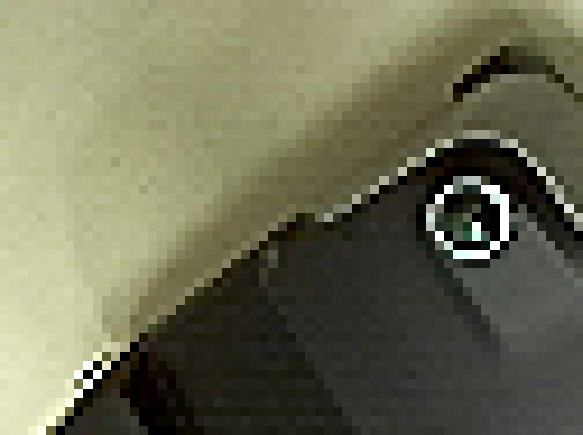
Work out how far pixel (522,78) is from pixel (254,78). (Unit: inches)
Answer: 14.4
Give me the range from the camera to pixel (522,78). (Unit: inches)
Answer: 24.1
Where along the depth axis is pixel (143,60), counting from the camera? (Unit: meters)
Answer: 0.960
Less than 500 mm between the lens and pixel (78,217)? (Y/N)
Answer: N
